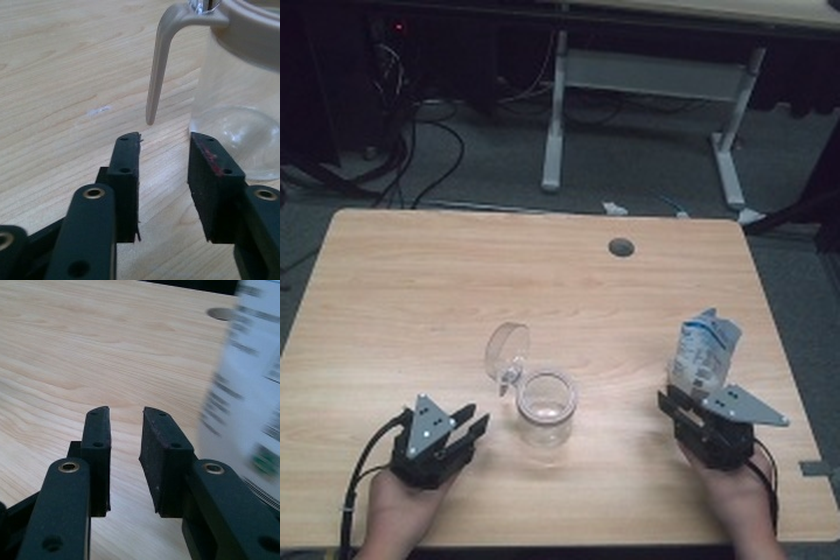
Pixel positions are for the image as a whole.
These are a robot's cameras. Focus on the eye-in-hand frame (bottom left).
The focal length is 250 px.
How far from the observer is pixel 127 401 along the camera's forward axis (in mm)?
226

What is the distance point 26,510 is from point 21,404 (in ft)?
0.562

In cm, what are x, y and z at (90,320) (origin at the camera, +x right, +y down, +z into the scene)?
(-6.9, -13.9, 34.5)

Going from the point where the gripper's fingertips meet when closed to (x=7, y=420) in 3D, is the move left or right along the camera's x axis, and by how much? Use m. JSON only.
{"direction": "left", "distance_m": 0.102}

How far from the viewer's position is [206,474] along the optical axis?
0.071m

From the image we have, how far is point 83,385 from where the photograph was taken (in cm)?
23.8

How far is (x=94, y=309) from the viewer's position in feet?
1.222

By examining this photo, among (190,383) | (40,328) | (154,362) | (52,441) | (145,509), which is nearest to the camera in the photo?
(145,509)

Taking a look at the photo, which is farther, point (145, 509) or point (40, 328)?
point (40, 328)

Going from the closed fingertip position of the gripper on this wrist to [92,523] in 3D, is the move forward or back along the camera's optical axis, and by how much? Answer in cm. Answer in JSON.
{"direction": "forward", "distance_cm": 3.2}

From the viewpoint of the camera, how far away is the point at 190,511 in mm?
75

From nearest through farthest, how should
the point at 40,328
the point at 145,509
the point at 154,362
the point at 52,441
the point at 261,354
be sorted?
the point at 261,354 < the point at 145,509 < the point at 52,441 < the point at 154,362 < the point at 40,328

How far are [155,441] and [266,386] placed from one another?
54 mm

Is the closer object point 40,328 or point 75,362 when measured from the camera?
point 75,362

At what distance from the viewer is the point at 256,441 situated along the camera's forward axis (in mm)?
113

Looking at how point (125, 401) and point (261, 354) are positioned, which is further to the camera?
point (125, 401)

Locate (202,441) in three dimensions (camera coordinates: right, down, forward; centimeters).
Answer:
(2.8, 1.0, 12.0)

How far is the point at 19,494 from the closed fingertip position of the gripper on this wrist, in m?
0.090

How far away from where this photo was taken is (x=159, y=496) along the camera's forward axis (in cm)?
8.0

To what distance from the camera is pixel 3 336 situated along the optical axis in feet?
0.985

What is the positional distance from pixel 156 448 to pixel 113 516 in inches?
3.32

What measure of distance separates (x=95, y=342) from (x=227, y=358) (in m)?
0.216

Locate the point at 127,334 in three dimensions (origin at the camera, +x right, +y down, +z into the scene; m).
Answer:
(-0.016, -0.108, 0.319)

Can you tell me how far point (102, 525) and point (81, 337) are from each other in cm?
23.6

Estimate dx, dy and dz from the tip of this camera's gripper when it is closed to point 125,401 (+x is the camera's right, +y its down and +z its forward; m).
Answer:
(-0.006, -0.023, 0.113)

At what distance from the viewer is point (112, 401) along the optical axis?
224 millimetres

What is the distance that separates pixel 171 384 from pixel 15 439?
0.148 m
